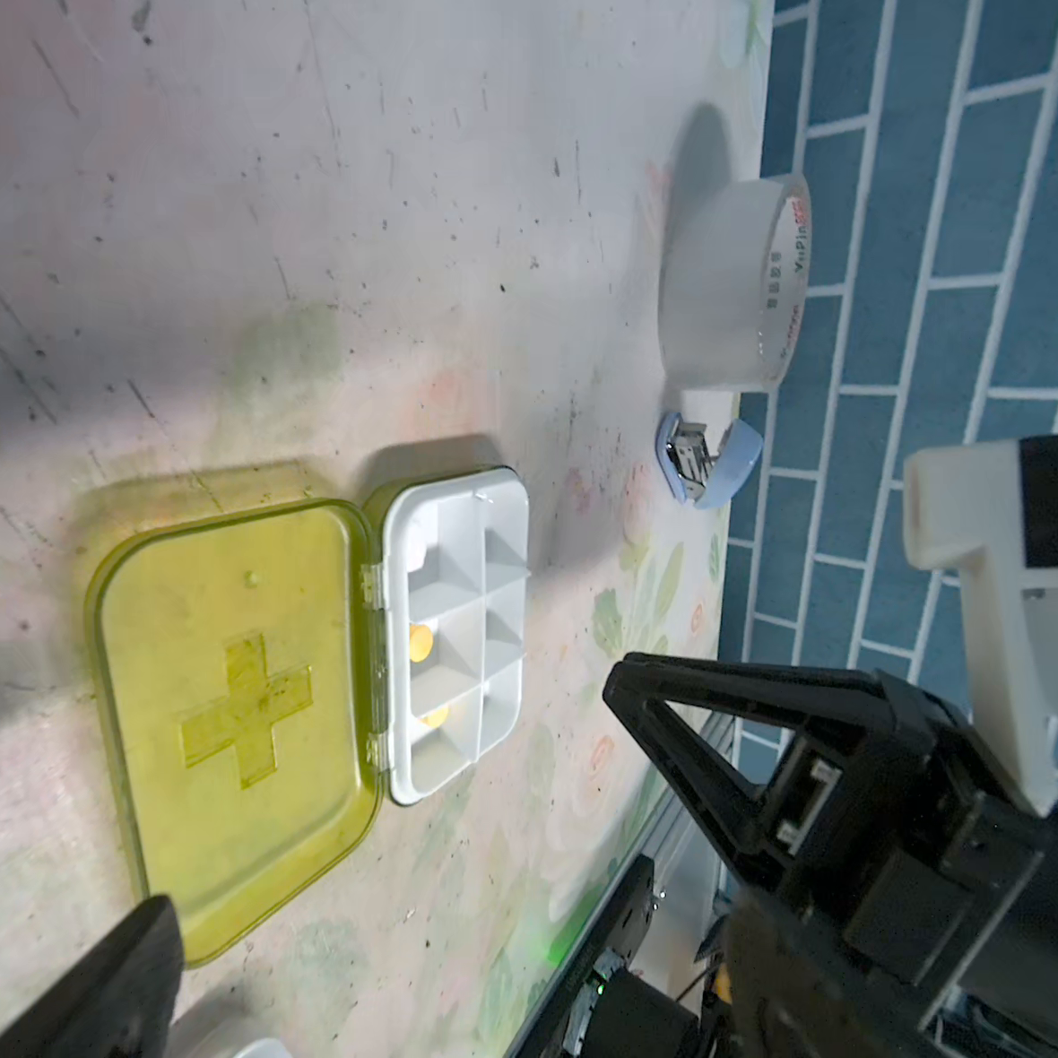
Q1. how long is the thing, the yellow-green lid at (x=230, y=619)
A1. About 4.1 in

